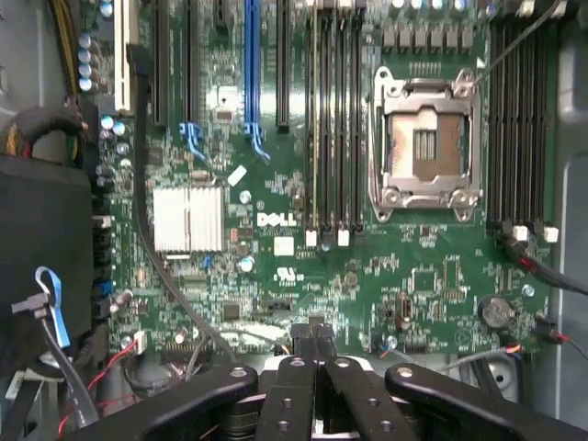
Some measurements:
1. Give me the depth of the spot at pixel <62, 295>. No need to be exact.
I'd say 19 cm.
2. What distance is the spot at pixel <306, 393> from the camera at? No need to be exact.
The camera is 9 cm from the spot at pixel <306, 393>.
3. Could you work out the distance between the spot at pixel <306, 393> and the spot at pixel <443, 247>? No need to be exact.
I get 19 cm.
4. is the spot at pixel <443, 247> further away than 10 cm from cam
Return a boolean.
True
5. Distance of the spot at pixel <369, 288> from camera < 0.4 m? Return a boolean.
True
